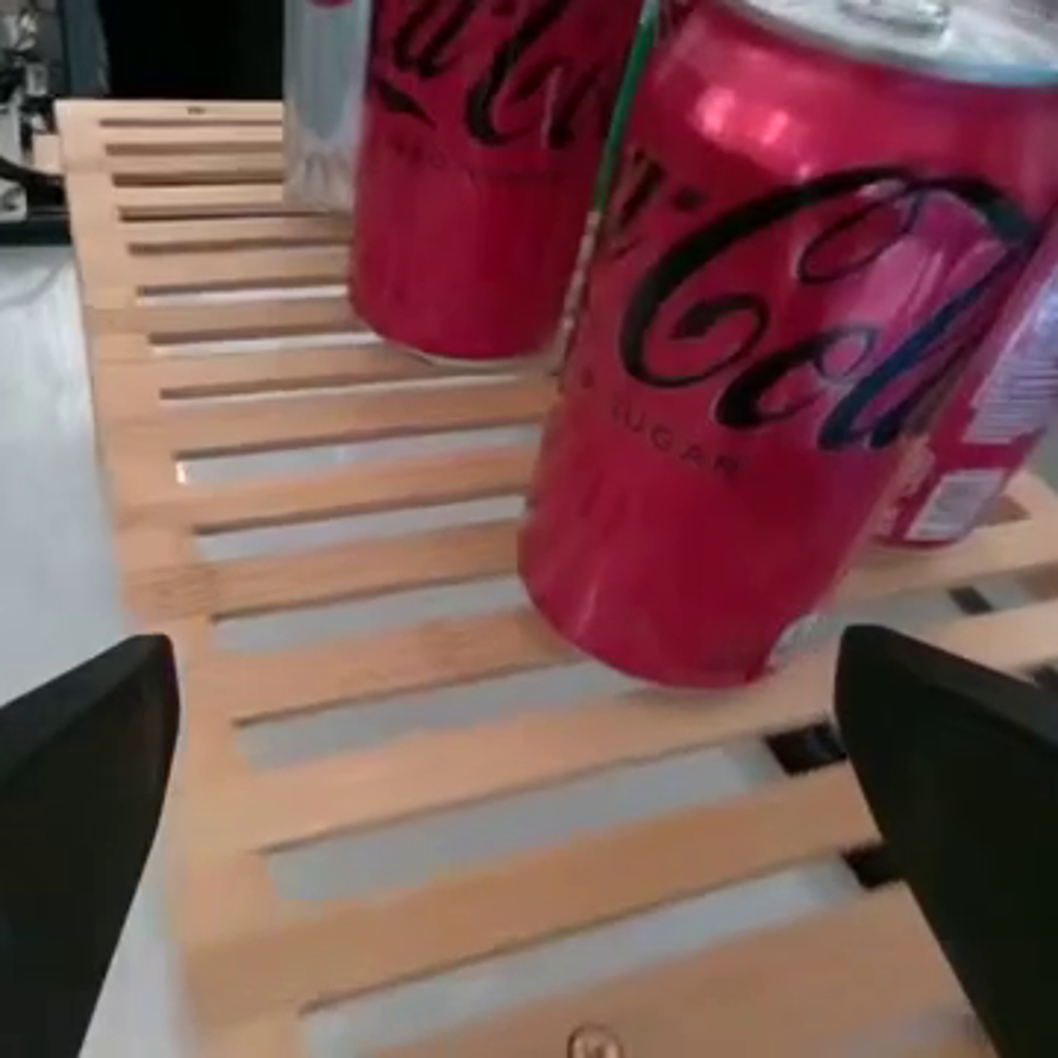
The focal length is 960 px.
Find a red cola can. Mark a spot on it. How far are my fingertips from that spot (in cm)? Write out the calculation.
Where the fingertips would meet: pixel (514, 690), depth ≈ 10.9 cm
Red cola can: pixel (844, 166), depth ≈ 12.9 cm
Forward = object depth - fingertip depth = 12.9 - 10.9 = 2.0 cm
Right of the fingertips ≈ 4.7 cm
Down from the fingertips ≈ -6.8 cm
Distance = sqrt(forward^2 + right^2 + down^2) = sqrt(2.0^2 + 4.7^2 + (-6.8)^2) = 8.5 cm
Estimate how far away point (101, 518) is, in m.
0.461
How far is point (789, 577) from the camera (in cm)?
17.7
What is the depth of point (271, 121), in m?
0.398
